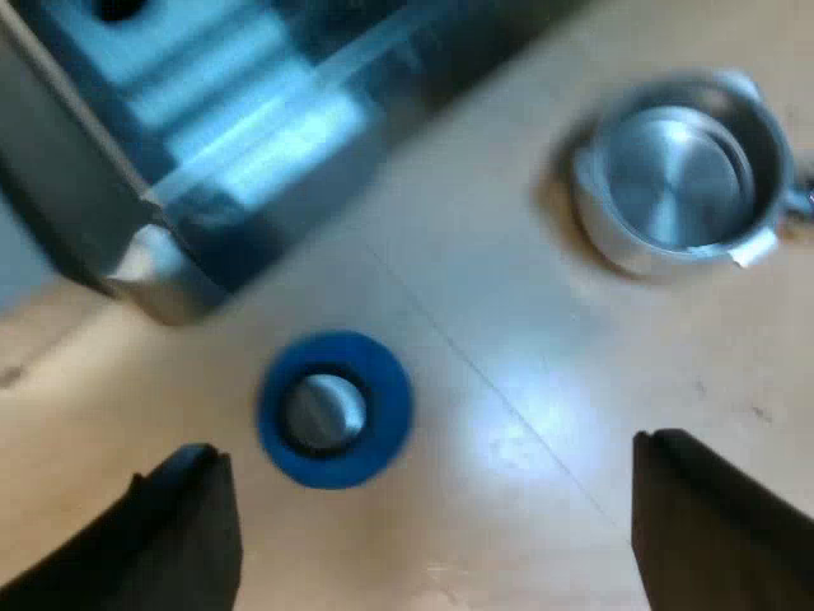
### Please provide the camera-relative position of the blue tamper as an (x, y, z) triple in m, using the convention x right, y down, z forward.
(-0.027, 0.028, 0.252)

